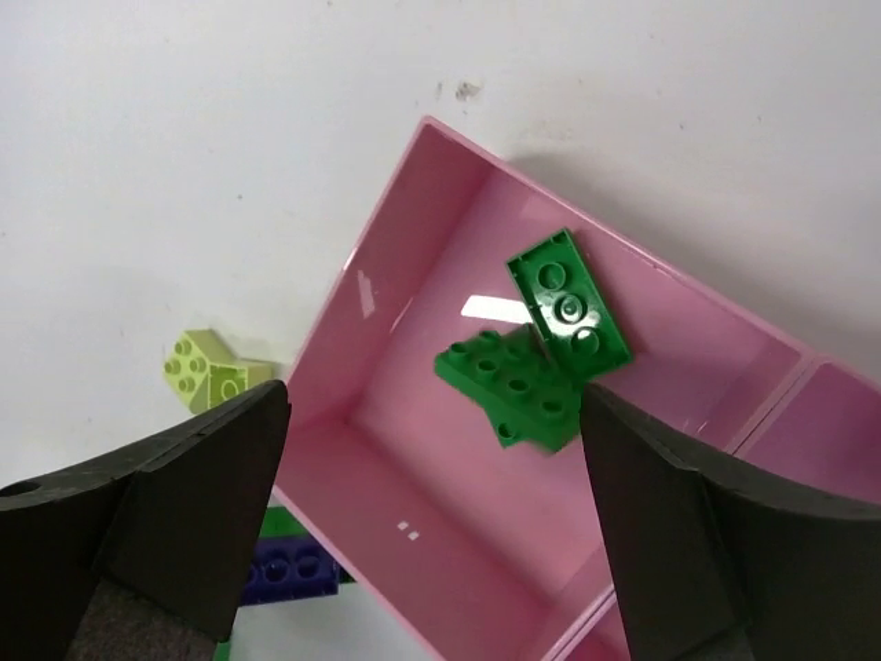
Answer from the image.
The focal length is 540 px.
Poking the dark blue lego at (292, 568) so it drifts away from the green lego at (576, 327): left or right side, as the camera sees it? right
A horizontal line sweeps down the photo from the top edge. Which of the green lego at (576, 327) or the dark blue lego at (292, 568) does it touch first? the green lego
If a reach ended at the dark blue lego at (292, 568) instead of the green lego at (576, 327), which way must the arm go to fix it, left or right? right
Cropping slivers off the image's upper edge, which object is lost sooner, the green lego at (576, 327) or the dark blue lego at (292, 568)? the green lego
